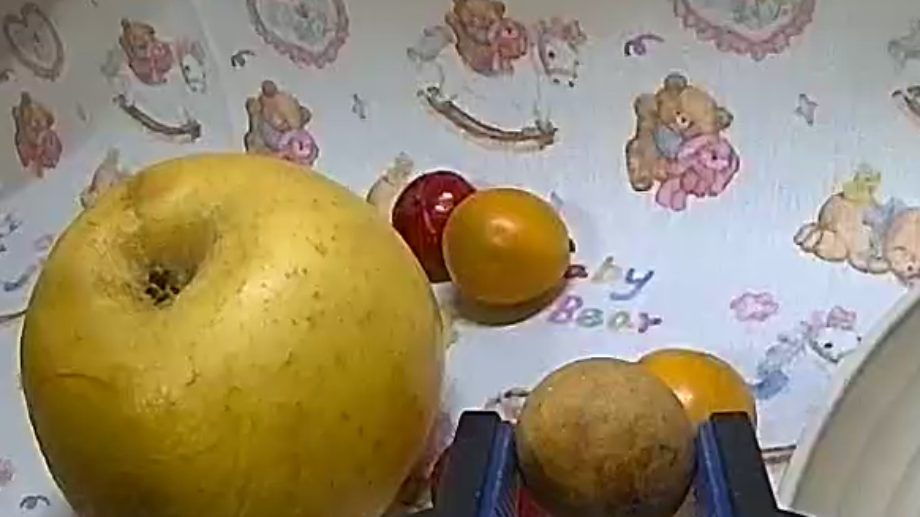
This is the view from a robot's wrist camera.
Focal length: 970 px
(1) Which is further into the scene, the big yellow apple near 230,332 or the small brown round fruit near 599,432?
Solution: big yellow apple
(2) How wide do my fingers need to spread to hold the small brown round fruit near 599,432 in cm? Just the number.
Solution: 2.4
